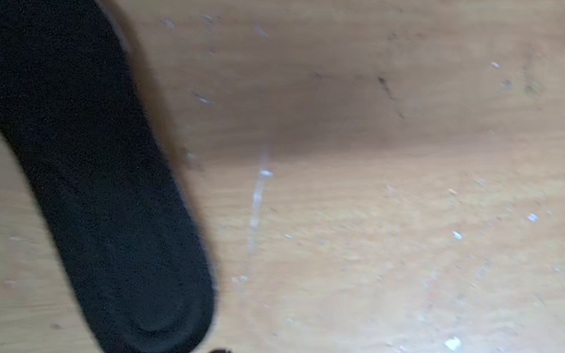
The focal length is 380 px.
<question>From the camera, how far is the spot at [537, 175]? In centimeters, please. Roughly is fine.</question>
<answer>approximately 19 cm</answer>
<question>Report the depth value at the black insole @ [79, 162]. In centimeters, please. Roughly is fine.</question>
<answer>approximately 25 cm</answer>
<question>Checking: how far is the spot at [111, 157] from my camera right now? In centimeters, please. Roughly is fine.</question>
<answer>approximately 24 cm</answer>
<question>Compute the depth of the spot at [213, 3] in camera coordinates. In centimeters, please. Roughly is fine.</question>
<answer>approximately 24 cm</answer>
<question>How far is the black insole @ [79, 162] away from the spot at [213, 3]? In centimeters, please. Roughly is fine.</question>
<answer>approximately 11 cm</answer>
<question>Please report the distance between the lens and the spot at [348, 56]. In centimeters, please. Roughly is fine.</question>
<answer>approximately 22 cm</answer>
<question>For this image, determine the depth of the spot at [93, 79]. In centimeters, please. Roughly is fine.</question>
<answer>approximately 25 cm</answer>
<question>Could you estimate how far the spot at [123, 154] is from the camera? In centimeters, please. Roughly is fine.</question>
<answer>approximately 24 cm</answer>
